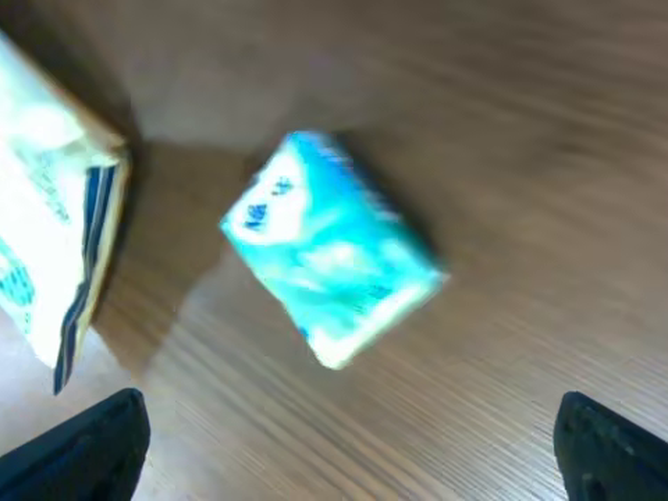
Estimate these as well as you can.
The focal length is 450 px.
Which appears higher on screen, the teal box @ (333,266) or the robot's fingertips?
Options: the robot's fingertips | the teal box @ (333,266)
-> the teal box @ (333,266)
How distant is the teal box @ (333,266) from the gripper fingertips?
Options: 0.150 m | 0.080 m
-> 0.080 m
